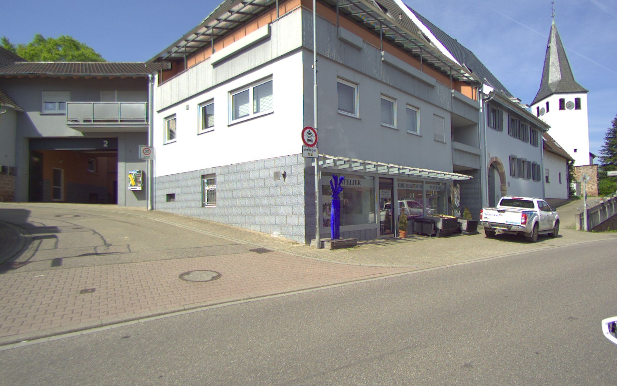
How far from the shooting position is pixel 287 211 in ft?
33.0

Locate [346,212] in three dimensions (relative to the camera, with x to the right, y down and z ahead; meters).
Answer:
(1.49, 0.69, 13.13)

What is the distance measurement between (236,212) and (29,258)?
19.7 feet

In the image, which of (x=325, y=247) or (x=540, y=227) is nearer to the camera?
(x=325, y=247)

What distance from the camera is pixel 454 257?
876 cm

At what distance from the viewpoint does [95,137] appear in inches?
674

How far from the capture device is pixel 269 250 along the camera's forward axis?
8.34 m

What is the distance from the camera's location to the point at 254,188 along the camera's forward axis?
11023 mm

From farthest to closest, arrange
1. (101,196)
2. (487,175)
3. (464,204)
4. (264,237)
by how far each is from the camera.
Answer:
1. (101,196)
2. (487,175)
3. (464,204)
4. (264,237)

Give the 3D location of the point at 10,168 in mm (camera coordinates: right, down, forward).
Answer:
(-15522, -1343, 16323)

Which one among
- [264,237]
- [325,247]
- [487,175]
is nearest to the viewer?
[325,247]

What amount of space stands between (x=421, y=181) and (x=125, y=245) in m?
11.9

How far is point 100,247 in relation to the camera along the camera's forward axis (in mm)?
7593

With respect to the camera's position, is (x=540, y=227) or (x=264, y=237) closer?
(x=264, y=237)

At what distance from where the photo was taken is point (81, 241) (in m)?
8.21

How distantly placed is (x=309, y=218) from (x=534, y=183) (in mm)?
25310

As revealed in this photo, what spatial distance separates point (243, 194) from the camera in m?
11.4

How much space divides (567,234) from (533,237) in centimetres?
375

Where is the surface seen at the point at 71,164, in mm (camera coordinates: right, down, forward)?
(-15749, -1930, 20850)

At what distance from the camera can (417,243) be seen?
36.0ft

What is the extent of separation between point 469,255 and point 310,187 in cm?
495

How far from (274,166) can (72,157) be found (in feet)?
59.3

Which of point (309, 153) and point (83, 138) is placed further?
point (83, 138)
